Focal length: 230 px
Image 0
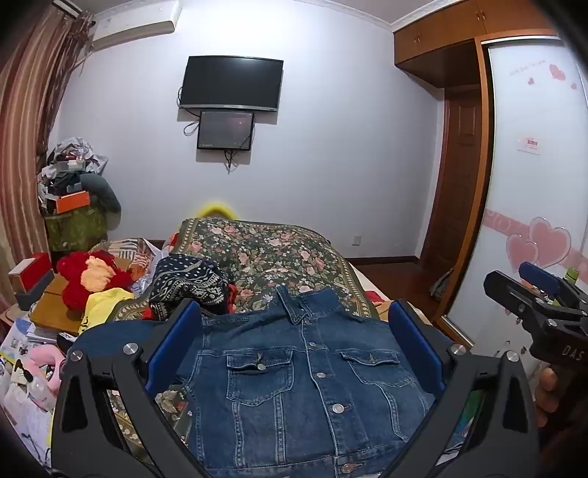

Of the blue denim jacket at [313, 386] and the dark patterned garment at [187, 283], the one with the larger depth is the dark patterned garment.
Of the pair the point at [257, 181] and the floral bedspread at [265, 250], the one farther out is the point at [257, 181].
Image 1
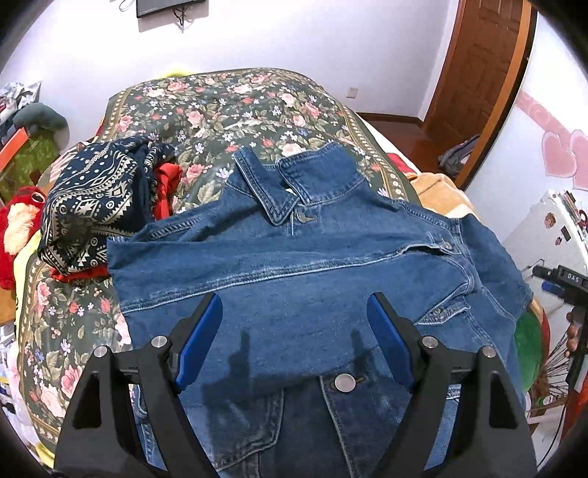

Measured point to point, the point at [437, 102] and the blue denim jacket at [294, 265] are 215.0 centimeters apart.
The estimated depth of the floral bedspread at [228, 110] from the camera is 45.1 centimeters.
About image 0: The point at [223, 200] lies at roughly 159.1 centimeters from the camera.
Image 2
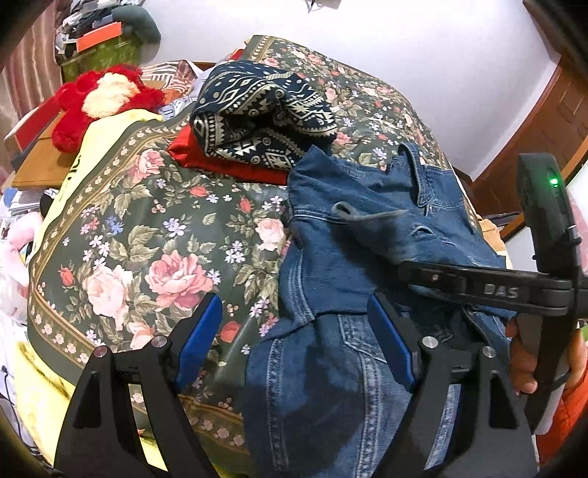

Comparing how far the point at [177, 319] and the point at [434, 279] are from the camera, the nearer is the point at [434, 279].
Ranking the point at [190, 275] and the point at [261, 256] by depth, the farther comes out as the point at [261, 256].
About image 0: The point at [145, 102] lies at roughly 114.9 centimeters from the camera.
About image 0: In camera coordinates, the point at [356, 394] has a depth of 24.9 centimeters.
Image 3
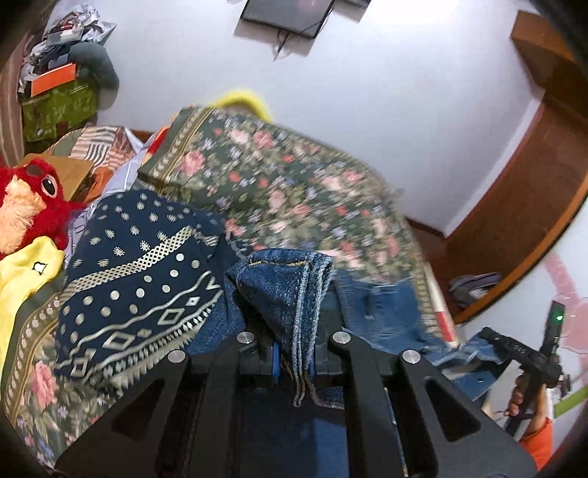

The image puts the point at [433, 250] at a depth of 166.8 centimeters.
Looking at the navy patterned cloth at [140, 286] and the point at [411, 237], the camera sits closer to the navy patterned cloth at [140, 286].
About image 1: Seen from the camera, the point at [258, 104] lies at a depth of 46.2 centimeters.
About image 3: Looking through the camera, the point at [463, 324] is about 98.5 centimeters away.
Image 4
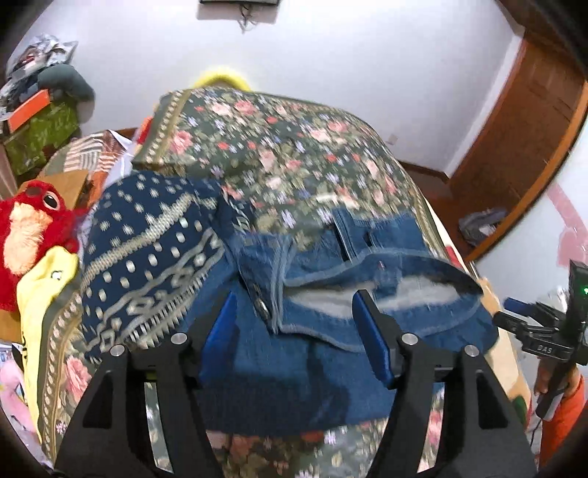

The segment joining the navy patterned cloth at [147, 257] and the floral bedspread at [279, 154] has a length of 34.7 centimeters.
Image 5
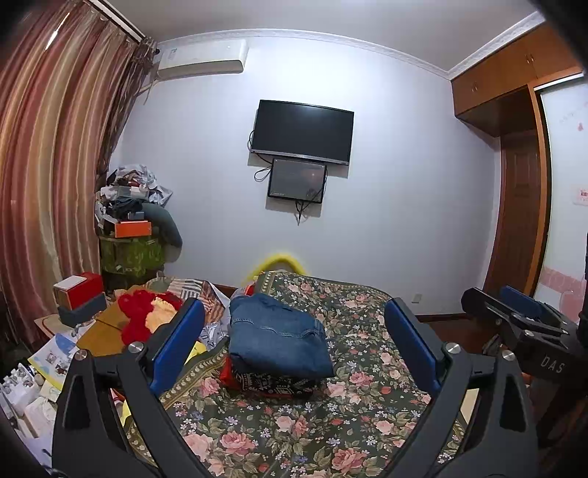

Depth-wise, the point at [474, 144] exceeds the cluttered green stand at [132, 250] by 33.4 centimeters.
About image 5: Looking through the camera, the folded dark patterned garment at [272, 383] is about 42.1 centimeters away.
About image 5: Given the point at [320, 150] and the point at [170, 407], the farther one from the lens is the point at [320, 150].
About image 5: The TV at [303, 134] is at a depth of 145.5 centimeters.
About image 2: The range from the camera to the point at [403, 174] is 30.2 centimeters.
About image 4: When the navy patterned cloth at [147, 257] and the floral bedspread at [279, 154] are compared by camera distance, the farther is the floral bedspread.
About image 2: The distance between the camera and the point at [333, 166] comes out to 24.9 centimeters.
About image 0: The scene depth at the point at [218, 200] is 158.2 centimeters.
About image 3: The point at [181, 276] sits 18.1 centimeters from the camera.
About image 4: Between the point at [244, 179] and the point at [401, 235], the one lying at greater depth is the point at [244, 179].
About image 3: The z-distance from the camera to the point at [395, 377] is 6.2 centimeters.
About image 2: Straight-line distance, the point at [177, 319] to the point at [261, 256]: 11.0 centimeters.
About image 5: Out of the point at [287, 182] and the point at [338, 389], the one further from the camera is the point at [287, 182].
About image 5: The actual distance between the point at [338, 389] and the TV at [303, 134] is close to 148.3 centimeters.
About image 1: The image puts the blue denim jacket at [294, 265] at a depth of 21.3 centimeters.
